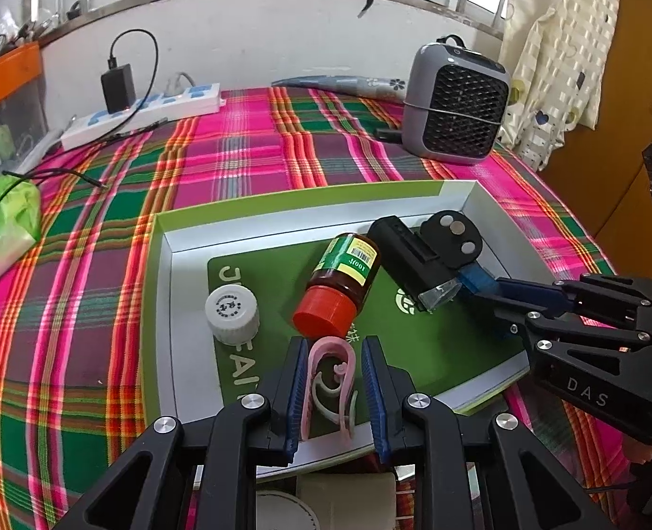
the spot at pixel (563, 141) depth: 68.0 cm.
range to the spot at pixel (514, 78): 44.1 cm.
far object the spot at pixel (499, 231) vs the spot at pixel (299, 305): The spot at pixel (499, 231).
distance from camera to the spot at pixel (400, 315): 16.5 cm.
measured depth of the spot at pixel (362, 429): 12.1 cm.
the spot at pixel (325, 354) camera range: 13.1 cm.
